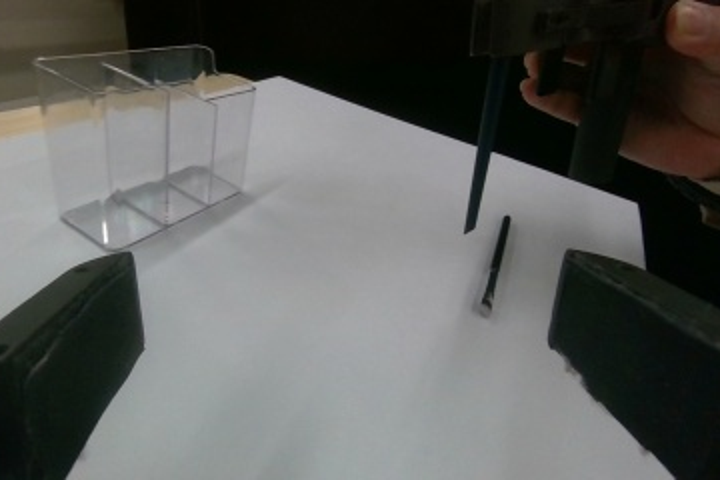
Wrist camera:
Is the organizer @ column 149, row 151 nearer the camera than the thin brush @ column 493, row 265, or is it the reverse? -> Should be the organizer.
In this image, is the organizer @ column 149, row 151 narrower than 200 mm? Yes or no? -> Yes
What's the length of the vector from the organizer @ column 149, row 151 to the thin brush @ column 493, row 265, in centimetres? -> Just about 25.6 cm.
